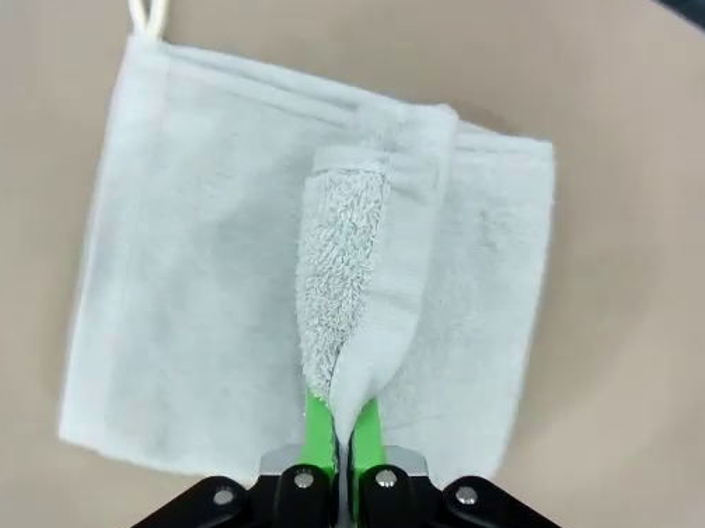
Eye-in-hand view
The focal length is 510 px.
I need to know which is nearer the camera, the surface at <353, 458> or the surface at <677, 523>.
(1) the surface at <353, 458> (2) the surface at <677, 523>
Answer:
1
What's the distance from my viewpoint to the surface at <188, 310>?
(1) 21.2 cm (2) 12.5 cm
Answer:
1
What's the distance to the surface at <638, 107> from the camera position?
(1) 23.1 cm (2) 12.5 cm
Answer:
1
So how far away from us is the surface at <153, 136> in this picture?
(1) 19.8 cm (2) 43.5 cm
Answer:
1
depth from camera for the surface at <129, 437>
(1) 45.8 cm (2) 10.2 cm (3) 21.6 cm (4) 4.8 cm
Answer:
3
What depth would a depth sensor at the camera report for the surface at <688, 21>?
(1) 10.9 cm (2) 49.1 cm (3) 23.1 cm (4) 5.1 cm
Answer:
3
